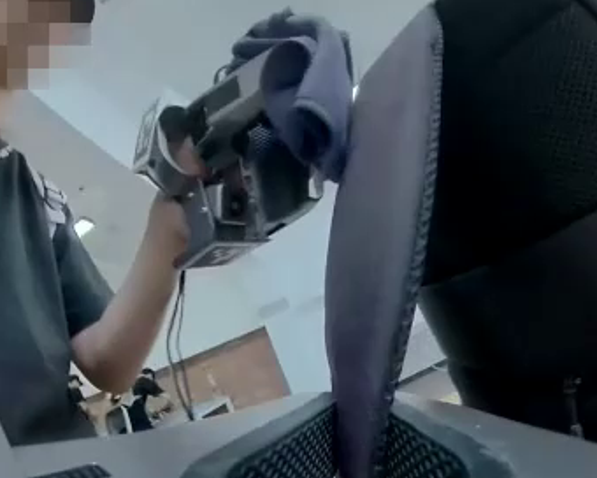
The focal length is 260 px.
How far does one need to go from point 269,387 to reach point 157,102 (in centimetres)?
371.8

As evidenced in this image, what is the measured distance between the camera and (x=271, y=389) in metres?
3.265

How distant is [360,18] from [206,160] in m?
2.871

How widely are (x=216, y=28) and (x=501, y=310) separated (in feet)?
9.114

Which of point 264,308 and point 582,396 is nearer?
point 582,396

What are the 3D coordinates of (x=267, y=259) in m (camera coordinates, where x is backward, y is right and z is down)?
(-3.507, -0.405, 0.261)

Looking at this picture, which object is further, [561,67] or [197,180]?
[197,180]

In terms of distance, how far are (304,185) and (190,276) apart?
402.3 centimetres

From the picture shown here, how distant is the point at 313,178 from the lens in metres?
0.211

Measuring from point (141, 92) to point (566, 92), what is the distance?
248.6 centimetres

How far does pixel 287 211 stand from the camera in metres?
0.218

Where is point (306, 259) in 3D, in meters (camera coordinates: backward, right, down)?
(-3.495, 0.099, 0.264)

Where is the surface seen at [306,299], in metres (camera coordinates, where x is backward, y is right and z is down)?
(-3.363, 0.089, 0.776)

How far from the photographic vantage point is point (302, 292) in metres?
3.393

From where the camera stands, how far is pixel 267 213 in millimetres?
222

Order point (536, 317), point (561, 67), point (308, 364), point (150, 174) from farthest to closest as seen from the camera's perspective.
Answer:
point (308, 364), point (150, 174), point (536, 317), point (561, 67)

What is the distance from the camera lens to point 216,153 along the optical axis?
0.201 metres

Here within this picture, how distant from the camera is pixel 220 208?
7.55 inches

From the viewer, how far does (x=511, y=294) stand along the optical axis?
0.385 ft

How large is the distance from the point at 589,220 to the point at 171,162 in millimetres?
256

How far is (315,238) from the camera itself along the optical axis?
3541 mm

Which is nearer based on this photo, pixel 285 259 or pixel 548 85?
pixel 548 85

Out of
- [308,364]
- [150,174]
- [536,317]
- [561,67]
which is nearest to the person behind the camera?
[561,67]
